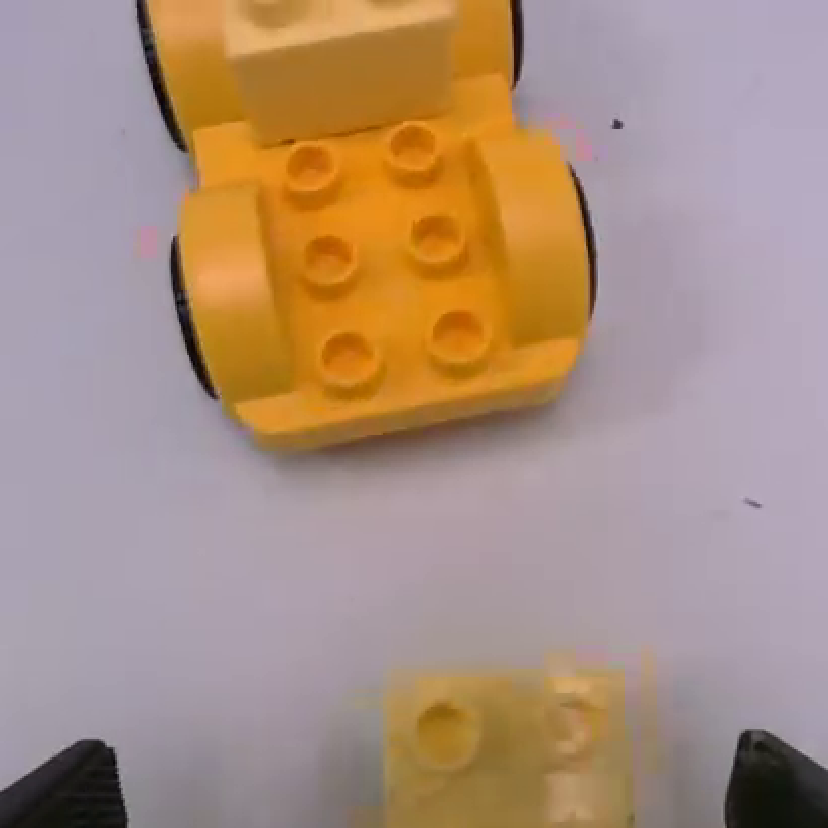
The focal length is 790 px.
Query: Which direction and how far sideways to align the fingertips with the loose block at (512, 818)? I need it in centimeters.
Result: Right 1.1 cm.
